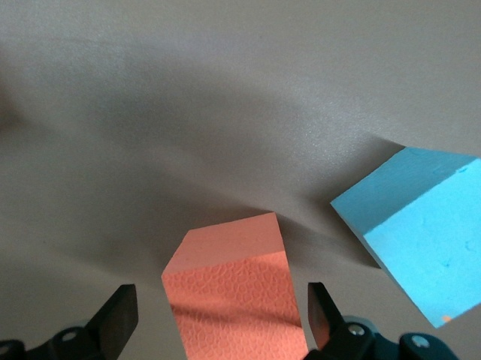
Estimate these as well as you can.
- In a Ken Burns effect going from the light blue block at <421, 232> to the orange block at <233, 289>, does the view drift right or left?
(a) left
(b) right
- a
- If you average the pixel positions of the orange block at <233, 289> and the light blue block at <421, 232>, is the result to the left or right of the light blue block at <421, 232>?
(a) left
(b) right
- a
